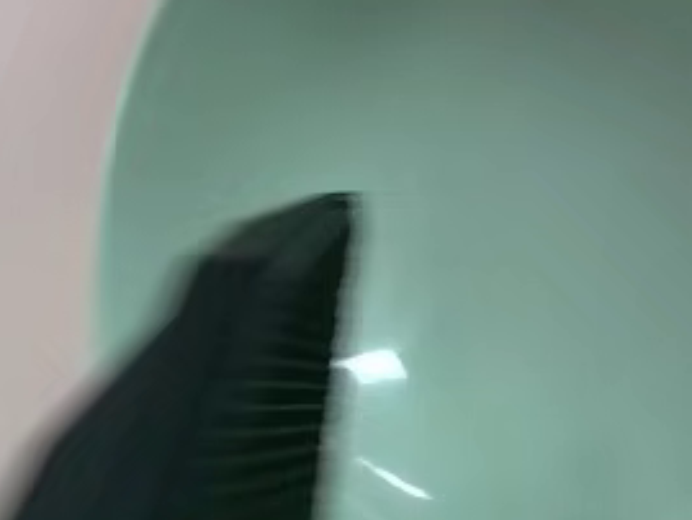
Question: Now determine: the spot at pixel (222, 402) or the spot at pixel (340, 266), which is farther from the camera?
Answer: spot at pixel (340, 266)

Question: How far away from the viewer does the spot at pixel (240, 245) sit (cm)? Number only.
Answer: 8.6

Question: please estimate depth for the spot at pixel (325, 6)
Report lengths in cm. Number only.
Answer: 16.3

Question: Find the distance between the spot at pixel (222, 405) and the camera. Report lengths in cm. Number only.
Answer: 7.0

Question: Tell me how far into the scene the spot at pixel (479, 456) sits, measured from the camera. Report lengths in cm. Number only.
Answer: 16.8

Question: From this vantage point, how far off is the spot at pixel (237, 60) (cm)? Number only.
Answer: 17.0

